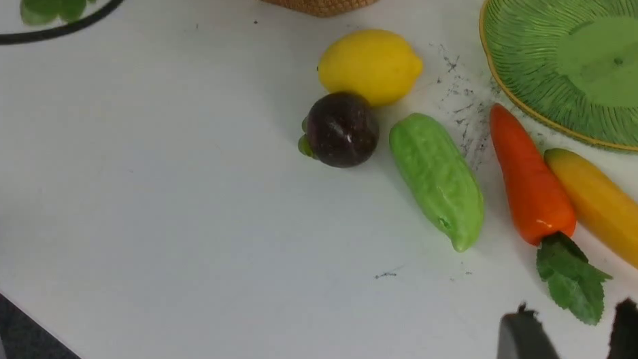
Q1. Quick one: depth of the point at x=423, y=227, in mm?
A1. 497 mm

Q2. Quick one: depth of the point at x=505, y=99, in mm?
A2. 557 mm

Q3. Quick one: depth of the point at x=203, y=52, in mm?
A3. 635 mm

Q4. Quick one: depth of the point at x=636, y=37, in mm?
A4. 571 mm

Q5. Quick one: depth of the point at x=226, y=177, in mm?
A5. 548 mm

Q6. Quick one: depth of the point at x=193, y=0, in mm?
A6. 681 mm

